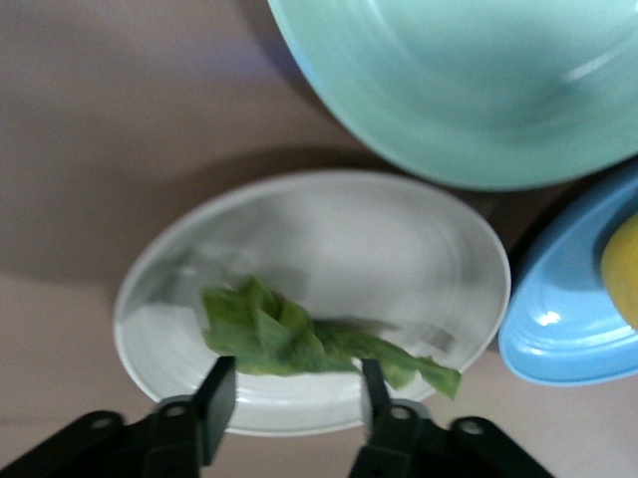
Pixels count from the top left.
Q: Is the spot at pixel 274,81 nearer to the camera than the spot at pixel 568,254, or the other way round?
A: The spot at pixel 274,81, I think.
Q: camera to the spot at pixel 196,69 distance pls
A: Estimated at 13.3 cm.
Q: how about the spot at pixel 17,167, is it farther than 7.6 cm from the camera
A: Yes.
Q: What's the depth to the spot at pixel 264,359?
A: Maybe 17.4 cm.
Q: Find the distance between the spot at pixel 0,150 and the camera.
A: The camera is 14.0 cm from the spot at pixel 0,150.
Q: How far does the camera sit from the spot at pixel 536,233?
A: 20.8 cm from the camera.
